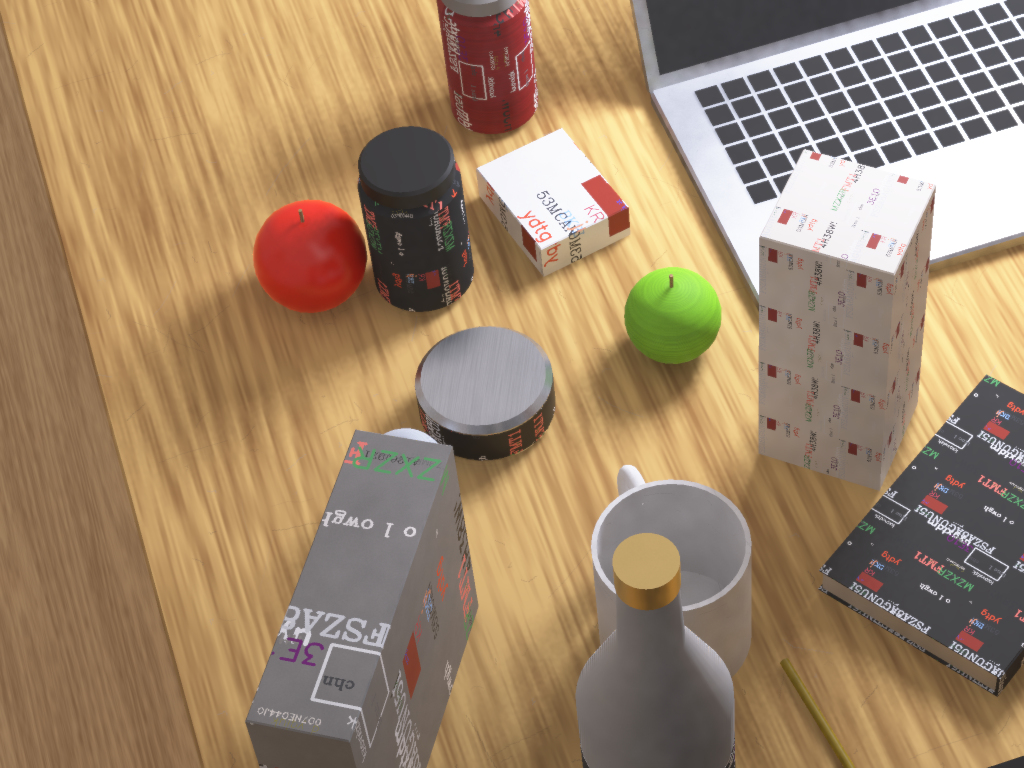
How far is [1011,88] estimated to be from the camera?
163.6cm

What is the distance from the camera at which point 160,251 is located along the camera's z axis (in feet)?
5.32

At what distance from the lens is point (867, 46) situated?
1.67 m

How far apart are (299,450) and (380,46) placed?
0.36 meters

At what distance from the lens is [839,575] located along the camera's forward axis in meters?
1.40

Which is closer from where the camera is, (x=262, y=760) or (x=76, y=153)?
(x=262, y=760)

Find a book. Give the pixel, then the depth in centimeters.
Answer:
(949,544), 140.6 centimeters

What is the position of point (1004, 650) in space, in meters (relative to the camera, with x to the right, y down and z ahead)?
(0.275, 0.149, 1.360)

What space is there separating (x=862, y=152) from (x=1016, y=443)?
0.26 metres

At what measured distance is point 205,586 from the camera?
1.45m

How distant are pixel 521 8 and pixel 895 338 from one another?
1.241 ft

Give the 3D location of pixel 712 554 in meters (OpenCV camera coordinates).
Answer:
(0.115, 0.098, 1.403)

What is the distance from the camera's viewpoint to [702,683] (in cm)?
113.8

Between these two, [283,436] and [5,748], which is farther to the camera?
[5,748]

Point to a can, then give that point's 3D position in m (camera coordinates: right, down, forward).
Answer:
[485,392], at (-0.016, 0.005, 1.483)

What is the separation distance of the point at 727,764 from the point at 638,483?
9.16 inches

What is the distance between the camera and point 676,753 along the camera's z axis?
1143 mm

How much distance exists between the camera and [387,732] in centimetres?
126.7
